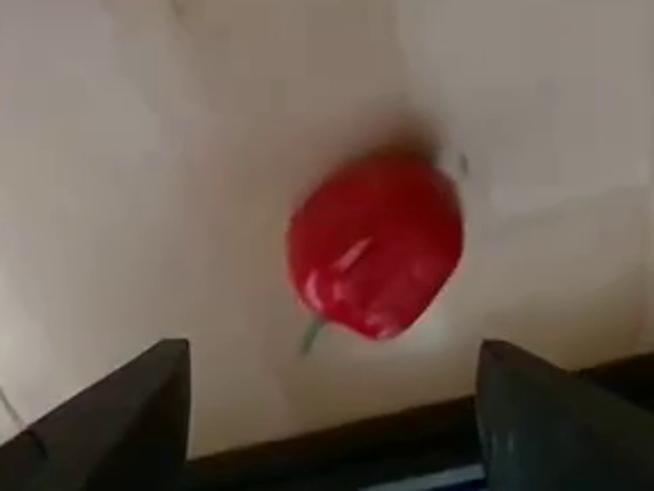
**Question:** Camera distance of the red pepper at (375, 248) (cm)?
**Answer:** approximately 13.8cm

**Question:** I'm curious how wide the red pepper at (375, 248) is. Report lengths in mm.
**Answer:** approximately 34mm

